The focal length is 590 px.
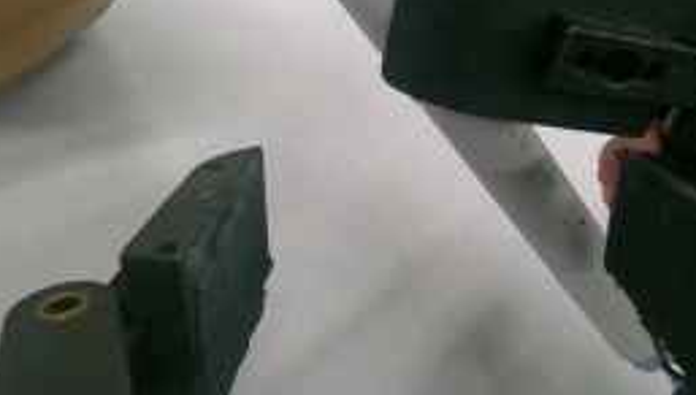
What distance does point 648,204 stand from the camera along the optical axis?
78 mm

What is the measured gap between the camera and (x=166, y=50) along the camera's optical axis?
0.17m

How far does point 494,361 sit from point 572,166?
0.519 ft

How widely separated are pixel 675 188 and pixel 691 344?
0.066 ft

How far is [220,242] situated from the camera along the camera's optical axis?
8.3 centimetres

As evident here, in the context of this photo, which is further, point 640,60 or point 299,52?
point 299,52

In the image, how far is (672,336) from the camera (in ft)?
0.24

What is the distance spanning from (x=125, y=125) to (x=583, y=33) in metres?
0.12

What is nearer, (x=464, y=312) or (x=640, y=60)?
(x=640, y=60)

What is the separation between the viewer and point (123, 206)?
14.3cm

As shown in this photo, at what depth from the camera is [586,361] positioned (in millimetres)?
234

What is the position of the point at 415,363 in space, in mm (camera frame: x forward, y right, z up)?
(177, 21, -50)

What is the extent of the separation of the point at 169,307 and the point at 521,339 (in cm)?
17.1

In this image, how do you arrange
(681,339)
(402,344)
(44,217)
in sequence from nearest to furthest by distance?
(681,339) → (44,217) → (402,344)

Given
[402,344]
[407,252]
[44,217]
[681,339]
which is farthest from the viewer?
[407,252]

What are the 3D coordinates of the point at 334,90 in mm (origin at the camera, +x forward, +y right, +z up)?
(218, -5, 40)

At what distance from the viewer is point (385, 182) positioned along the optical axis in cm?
21.0

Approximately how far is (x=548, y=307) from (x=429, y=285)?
6.9 centimetres

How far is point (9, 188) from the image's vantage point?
128mm

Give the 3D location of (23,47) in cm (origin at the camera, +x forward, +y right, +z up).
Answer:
(12.1, -6.5, 3.0)

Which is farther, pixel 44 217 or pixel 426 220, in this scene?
pixel 426 220

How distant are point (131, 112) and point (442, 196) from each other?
0.12m

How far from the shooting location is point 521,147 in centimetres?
11.0
